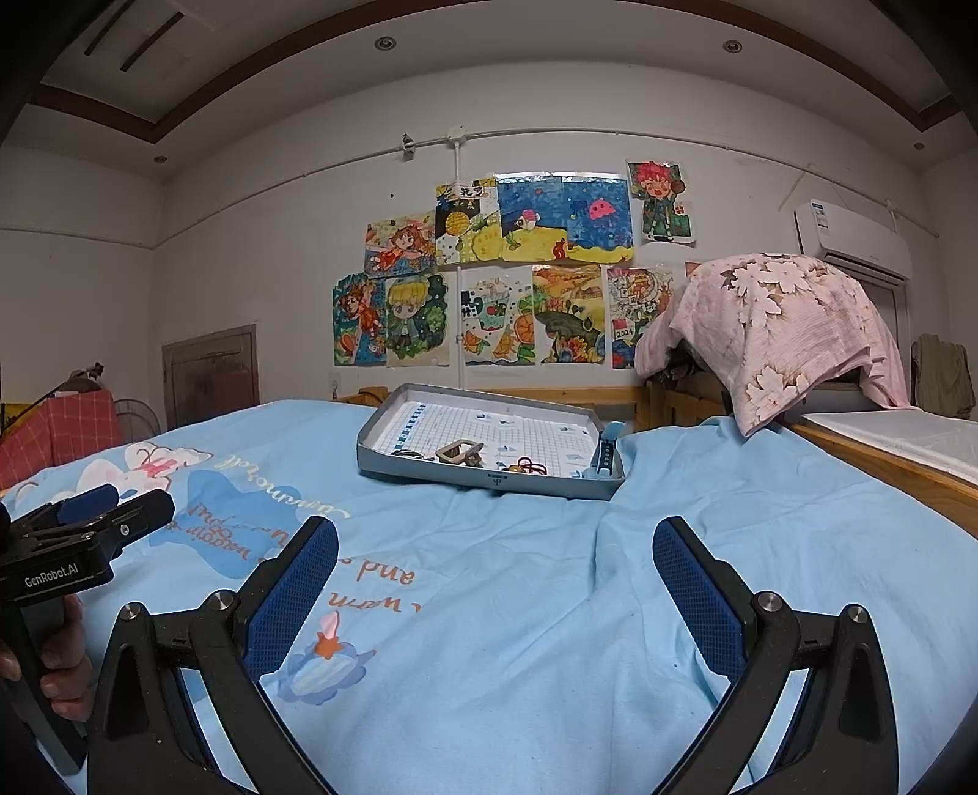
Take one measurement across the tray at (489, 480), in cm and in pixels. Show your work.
True size: about 34.6 cm
Opposite edges: (361, 427), (613, 454)
Size in pixels = sqrt((613 - 361)^2 + (454 - 427)^2) = 253 px
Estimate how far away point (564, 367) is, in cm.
134.3
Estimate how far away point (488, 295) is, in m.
1.344
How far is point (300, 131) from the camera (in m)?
1.347
